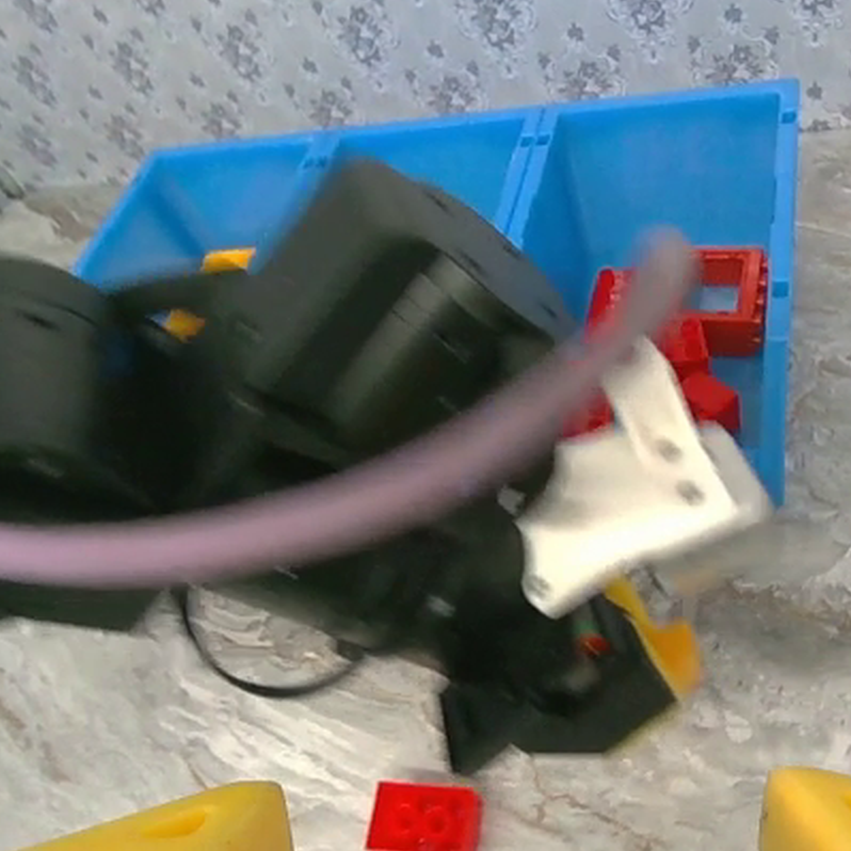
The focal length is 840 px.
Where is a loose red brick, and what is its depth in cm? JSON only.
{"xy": [427, 820], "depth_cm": 38.3}
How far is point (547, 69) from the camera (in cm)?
65.4
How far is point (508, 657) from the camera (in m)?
0.267
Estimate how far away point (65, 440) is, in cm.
16.5
